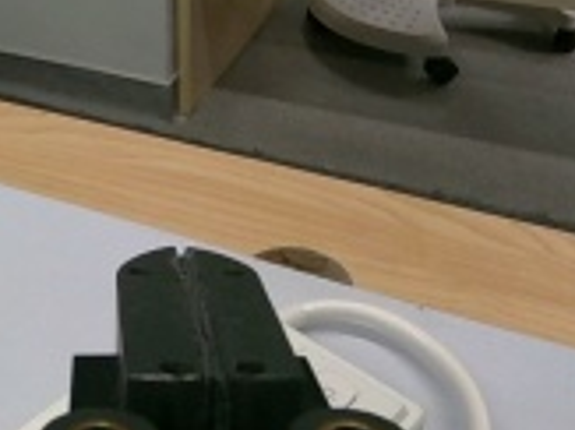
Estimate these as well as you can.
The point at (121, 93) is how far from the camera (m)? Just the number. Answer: 1.51
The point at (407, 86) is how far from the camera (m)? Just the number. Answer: 1.69
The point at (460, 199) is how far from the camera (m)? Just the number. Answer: 1.40
